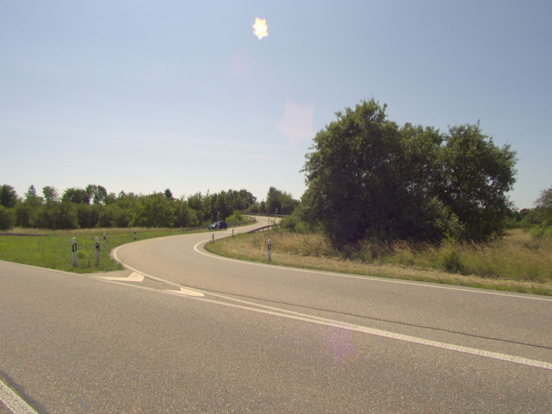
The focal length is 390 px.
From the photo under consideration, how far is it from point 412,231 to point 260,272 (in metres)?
11.4

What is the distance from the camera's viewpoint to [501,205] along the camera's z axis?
21.0m

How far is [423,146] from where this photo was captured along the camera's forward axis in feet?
78.5

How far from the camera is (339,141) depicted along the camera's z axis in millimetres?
22332

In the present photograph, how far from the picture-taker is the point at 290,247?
2351 cm

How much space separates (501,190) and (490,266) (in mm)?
9598

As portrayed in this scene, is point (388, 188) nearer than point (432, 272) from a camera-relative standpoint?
No

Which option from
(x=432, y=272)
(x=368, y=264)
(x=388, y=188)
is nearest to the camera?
(x=432, y=272)

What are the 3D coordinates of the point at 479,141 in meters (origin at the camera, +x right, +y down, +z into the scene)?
(11.19, -3.49, 21.59)

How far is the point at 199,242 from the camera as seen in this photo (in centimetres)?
3934

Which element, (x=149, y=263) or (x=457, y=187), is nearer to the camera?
(x=149, y=263)

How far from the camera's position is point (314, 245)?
2112cm

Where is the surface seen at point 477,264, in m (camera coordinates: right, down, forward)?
(7.05, 1.97, 13.65)

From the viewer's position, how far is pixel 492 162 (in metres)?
21.7

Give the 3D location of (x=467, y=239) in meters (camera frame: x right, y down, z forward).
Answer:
(10.06, 1.67, 20.50)

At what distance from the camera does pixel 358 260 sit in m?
18.4

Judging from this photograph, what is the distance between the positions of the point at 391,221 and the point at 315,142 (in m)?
6.89

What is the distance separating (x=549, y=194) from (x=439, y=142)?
24.4m

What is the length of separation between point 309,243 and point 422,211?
674 centimetres

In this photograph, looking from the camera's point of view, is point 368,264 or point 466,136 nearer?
point 368,264

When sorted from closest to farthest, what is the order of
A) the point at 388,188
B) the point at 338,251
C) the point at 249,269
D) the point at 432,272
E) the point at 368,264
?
the point at 249,269, the point at 432,272, the point at 368,264, the point at 338,251, the point at 388,188

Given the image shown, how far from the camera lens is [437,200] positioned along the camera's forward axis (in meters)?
20.9

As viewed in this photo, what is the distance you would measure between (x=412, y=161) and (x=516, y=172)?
18.2ft
